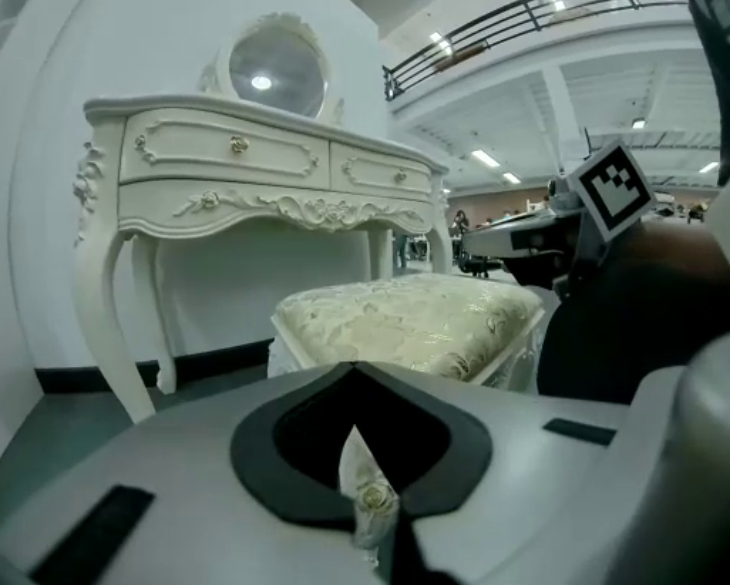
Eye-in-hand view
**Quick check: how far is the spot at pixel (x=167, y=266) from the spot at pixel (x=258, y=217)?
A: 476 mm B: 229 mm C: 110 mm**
A: 476 mm

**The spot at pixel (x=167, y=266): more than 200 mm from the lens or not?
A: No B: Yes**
B: Yes

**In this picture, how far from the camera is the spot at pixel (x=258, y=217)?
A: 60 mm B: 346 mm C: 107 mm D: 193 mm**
B: 346 mm

